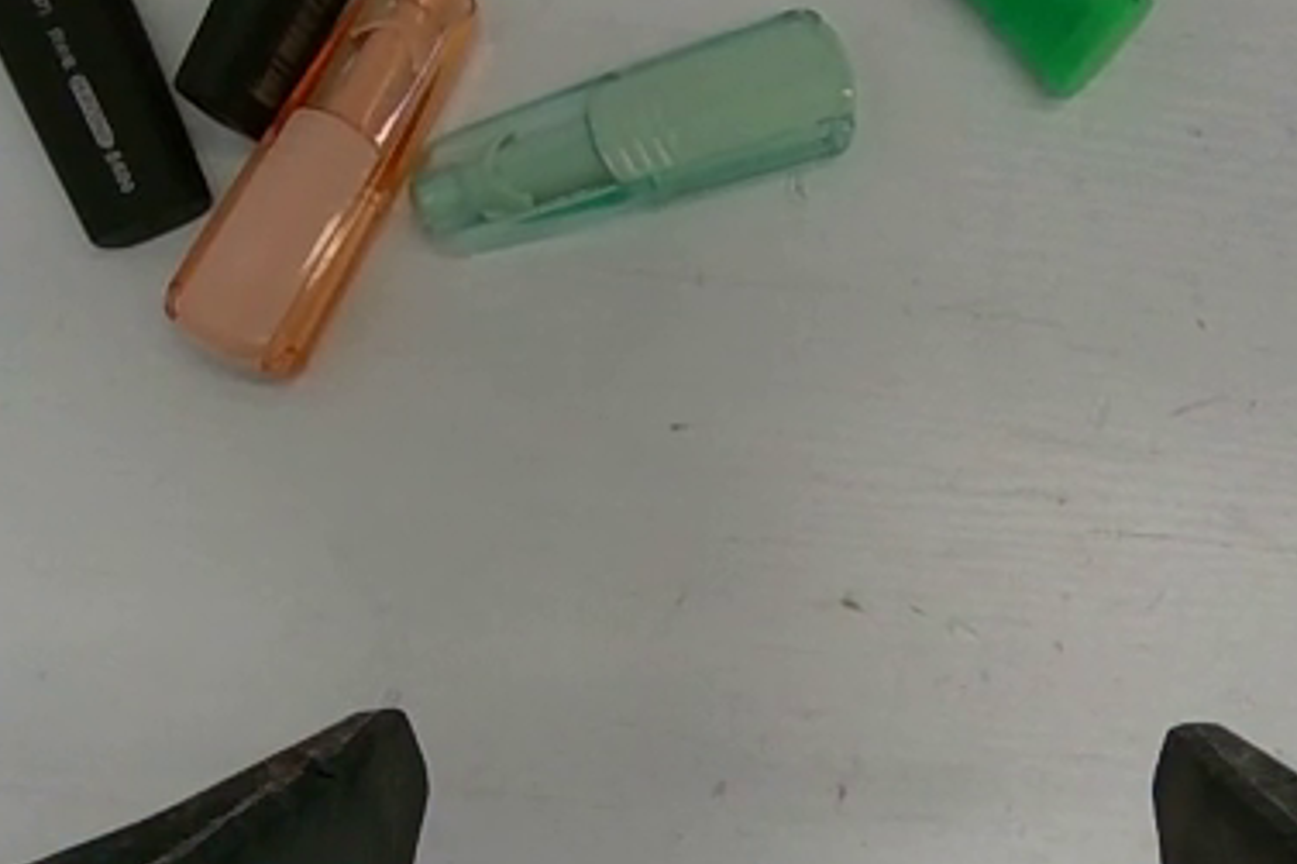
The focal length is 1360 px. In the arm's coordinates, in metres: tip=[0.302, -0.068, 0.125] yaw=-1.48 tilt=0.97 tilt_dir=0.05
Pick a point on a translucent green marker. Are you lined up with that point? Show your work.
Translucent green marker: at (744, 104)
Spot straight below the gripper: (773, 735)
Gap right in the picture ≈ -0.007 m
Gap up in the picture ≈ 0.116 m
Picture right, in the arm's axes = (cos(yaw), sin(yaw)) = (cos(-1.48), sin(-1.48)) = (0.091, -0.996)
Picture up, in the arm's axes = (-sin(yaw), cos(yaw)) = (0.996, 0.091)
Move = gap right × picture right + gap up × picture up = -0.007 × (0.091, -0.996) + 0.116 × (0.996, 0.091) = (0.115, 0.018) m
Target = tip + move = (0.302, -0.068) + (0.115, 0.018) = (0.417, -0.050) m
Distance to move = √(0.115² + 0.018²) = 0.116 m
Lined up (within 0.02 m)? 0.116 ≥ 0.02, so no
